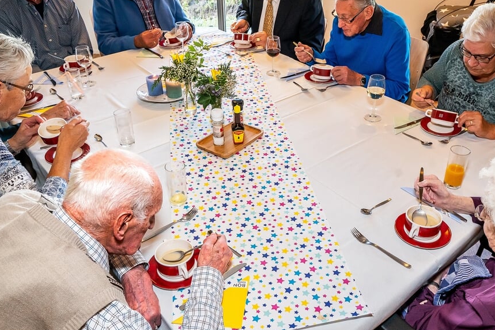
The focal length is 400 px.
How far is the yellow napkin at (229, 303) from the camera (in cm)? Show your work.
Endpoints: (174, 324), (249, 277)
Physical size ≈ 26.6 cm
Apparent size = √((249 - 174)² + (324 - 277)²) = 89 px
Distance = focal length × physical size / apparent size = 400 × 26.6 / 89 = 119.6 cm
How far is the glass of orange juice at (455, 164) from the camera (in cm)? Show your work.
Endpoints: (461, 145), (451, 188)
Physical size ≈ 18.3 cm
Apparent size = √((461 - 451)² + (188 - 145)²) = 44 px
Distance = focal length × physical size / apparent size = 400 × 18.3 / 44 = 166.4 cm
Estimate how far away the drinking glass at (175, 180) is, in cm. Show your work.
Endpoints: (174, 160), (177, 205)
Physical size ≈ 18.0 cm
Apparent size = √((177 - 174)² + (205 - 160)²) = 45 px
Distance = focal length × physical size / apparent size = 400 × 18.0 / 45 = 160.0 cm
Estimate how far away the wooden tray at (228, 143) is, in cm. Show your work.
Endpoints: (196, 146), (263, 132)
Physical size ≈ 32.6 cm
Apparent size = √((263 - 196)² + (146 - 132)²) = 68 px
Distance = focal length × physical size / apparent size = 400 × 32.6 / 68 = 191.8 cm
